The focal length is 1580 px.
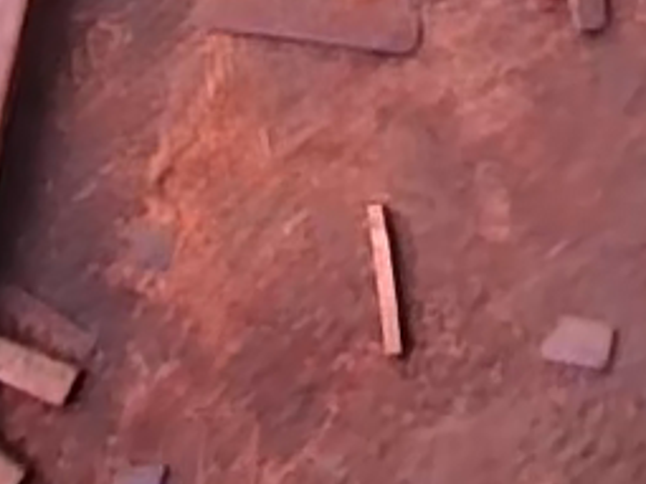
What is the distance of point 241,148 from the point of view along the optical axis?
27.17 inches

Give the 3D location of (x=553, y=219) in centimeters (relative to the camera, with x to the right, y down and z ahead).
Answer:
(10.0, -1.0, 68.6)

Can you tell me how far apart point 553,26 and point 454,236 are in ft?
0.332

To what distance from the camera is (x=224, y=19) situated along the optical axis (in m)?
0.688

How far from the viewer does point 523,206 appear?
0.688 metres

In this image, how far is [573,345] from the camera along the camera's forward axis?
678mm

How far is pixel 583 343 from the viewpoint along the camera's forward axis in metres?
0.677

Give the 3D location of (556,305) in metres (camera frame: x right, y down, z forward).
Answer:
(0.101, 0.027, 0.685)

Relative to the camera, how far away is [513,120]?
68.8 centimetres

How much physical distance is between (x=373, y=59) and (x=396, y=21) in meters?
0.019

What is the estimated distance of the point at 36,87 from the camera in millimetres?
686

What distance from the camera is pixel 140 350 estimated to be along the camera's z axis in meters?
0.698

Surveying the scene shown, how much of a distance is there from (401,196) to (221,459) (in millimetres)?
140

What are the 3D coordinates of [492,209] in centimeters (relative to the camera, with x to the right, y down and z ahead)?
(7.4, -1.4, 68.9)

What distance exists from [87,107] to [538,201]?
0.199m

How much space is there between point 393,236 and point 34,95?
0.546ft

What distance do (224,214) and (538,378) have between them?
6.06 inches

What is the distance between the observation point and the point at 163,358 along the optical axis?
2.293 ft
